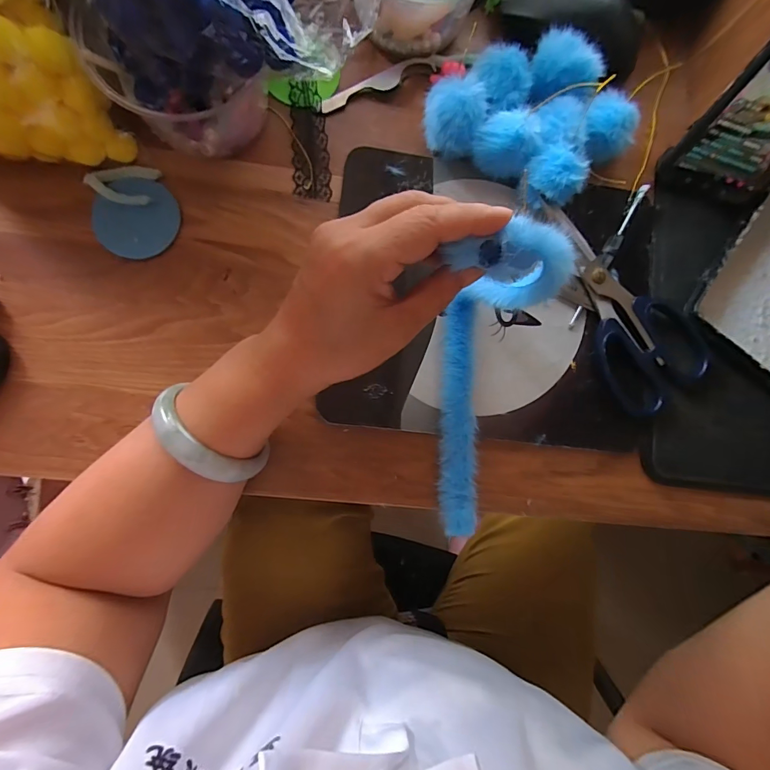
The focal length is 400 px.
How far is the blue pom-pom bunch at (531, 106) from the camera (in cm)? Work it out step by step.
Opposite edges: (432, 152), (592, 43)
Physical size across the view ~ 14.4 cm
Size in the image = sqrt((592 - 432)**2 + (152 - 43)**2) = 194 px
Distance = focal length * physical size / size in the image = 400 * 14.4 / 194 = 29.7 cm
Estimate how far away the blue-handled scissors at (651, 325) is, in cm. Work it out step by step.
Opposite edges: (544, 205), (687, 387)
Physical size across the view ~ 17.5 cm
Size in the image = sqrt((687 - 544)**2 + (387 - 205)**2) = 231 px
Distance = focal length * physical size / size in the image = 400 * 17.5 / 231 = 30.3 cm
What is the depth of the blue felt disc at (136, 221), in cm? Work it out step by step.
Opposite edges: (91, 219), (181, 219)
Physical size across the view ~ 6.3 cm
Size in the image = 181 - 91 = 90 px
Distance = focal length * physical size / size in the image = 400 * 6.3 / 90 = 28.0 cm
